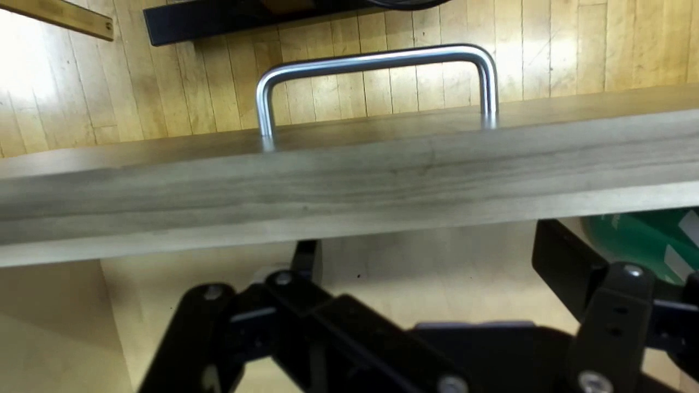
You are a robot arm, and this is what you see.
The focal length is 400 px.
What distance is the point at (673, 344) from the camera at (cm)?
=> 11.5 centimetres.
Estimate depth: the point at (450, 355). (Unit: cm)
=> 8.8 centimetres.
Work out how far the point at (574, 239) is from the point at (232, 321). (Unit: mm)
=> 114 millimetres.
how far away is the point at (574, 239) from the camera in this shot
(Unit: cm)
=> 13.8 centimetres.
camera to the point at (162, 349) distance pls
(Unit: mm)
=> 89 millimetres.
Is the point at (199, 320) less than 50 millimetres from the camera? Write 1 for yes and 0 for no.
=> 0
